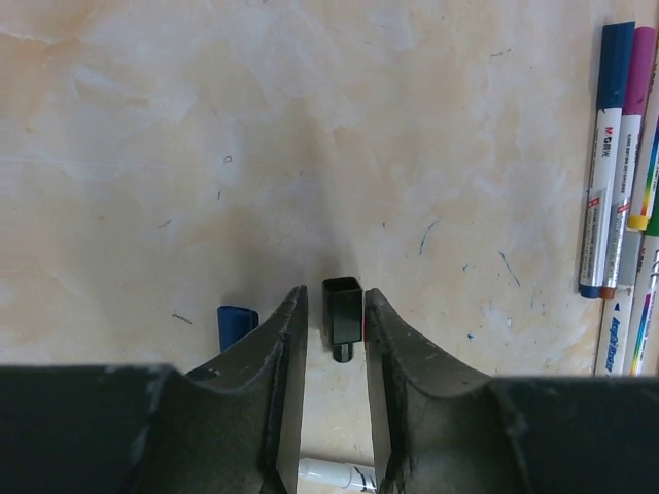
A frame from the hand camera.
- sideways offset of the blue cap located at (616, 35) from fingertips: Right 134 mm
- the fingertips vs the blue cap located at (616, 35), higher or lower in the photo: Lower
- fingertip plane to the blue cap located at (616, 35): 122 mm
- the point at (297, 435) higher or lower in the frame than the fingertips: Lower
